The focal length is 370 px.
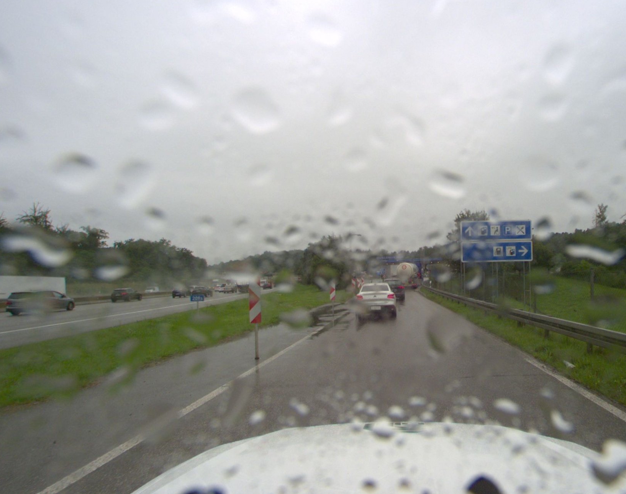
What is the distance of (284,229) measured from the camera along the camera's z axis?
8.26m

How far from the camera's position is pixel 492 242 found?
2167 centimetres

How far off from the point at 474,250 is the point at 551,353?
645 inches

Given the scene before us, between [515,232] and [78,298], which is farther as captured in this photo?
[515,232]

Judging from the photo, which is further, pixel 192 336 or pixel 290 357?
pixel 192 336

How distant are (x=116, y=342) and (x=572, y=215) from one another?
75.2 feet

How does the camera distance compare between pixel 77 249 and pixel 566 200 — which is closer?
pixel 77 249

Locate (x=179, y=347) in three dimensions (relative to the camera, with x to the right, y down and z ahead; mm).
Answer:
(-3095, 2438, 9658)

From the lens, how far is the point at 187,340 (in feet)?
36.3

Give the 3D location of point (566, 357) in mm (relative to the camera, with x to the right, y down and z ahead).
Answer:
(4730, 2016, 6032)

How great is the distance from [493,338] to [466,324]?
2985 mm

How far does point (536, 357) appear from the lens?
247 inches

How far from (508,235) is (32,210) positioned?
2299 centimetres

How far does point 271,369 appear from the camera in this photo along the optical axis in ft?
25.6

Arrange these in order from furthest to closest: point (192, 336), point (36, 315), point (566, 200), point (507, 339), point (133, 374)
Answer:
point (566, 200)
point (192, 336)
point (507, 339)
point (133, 374)
point (36, 315)

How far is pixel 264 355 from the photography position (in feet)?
26.1

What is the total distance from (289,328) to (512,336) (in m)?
5.63

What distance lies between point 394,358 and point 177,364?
4.32 m

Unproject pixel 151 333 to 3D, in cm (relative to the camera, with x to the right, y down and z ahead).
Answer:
(-491, 273, 1281)

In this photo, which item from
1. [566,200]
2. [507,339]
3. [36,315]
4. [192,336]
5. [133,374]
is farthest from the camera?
[566,200]

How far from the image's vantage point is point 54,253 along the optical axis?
3.62 meters

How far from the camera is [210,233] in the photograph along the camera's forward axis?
25.7 ft

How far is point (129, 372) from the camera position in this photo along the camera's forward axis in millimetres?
7466
